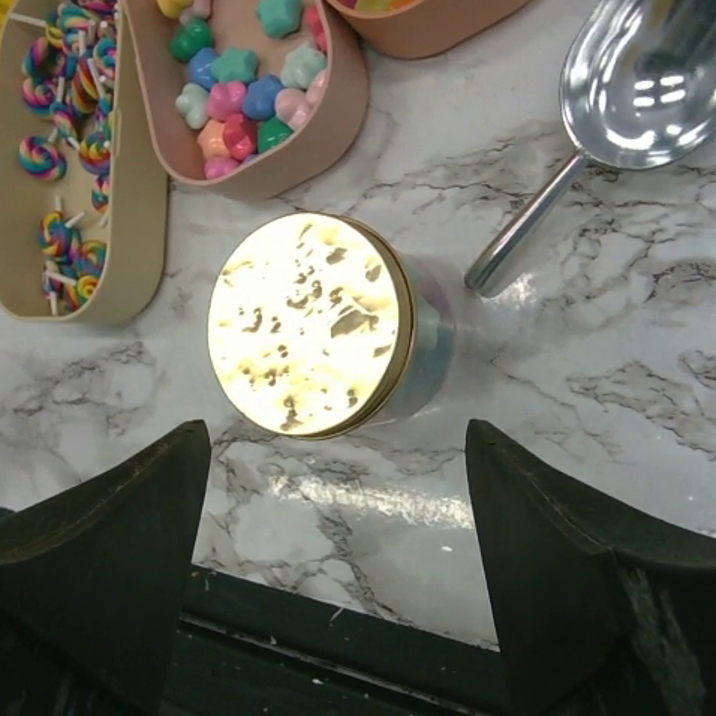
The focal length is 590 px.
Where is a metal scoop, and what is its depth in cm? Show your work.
Pixel: (641, 72)
Opposite edges: (563, 65), (672, 161)
Size in pixels = √((672 − 563)² + (161 − 65)²) = 145 px
True size ≈ 5.1 cm
Depth = focal length × true size / size in pixels = 590 × 5.1 / 145 = 20.8 cm
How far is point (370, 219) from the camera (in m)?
0.275
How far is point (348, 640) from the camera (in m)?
0.277
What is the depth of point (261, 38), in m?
0.298
